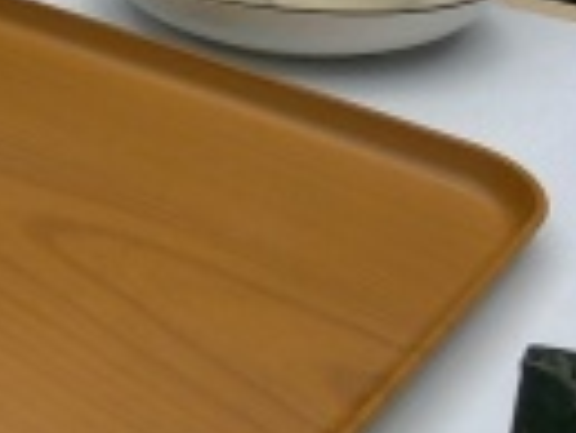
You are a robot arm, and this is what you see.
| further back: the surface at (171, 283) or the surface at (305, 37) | surface at (305, 37) |
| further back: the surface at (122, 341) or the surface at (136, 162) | surface at (136, 162) |
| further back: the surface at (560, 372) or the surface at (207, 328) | surface at (207, 328) |
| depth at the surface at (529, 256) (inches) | 12.5 |
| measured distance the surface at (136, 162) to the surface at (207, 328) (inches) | 3.6 |
